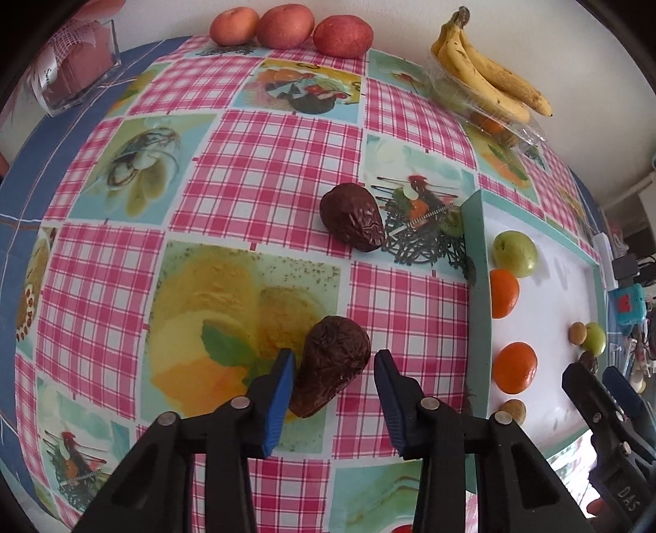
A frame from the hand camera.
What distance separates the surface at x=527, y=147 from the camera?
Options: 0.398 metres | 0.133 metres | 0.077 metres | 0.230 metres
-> 0.230 metres
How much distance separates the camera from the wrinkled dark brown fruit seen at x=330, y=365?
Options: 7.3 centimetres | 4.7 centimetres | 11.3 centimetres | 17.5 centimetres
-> 11.3 centimetres
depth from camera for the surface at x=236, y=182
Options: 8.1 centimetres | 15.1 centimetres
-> 15.1 centimetres
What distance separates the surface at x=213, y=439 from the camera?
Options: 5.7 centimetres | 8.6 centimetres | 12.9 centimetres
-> 5.7 centimetres
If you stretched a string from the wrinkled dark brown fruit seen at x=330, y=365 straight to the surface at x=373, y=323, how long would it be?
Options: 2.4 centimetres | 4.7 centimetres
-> 4.7 centimetres
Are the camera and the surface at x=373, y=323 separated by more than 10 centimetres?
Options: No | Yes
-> Yes
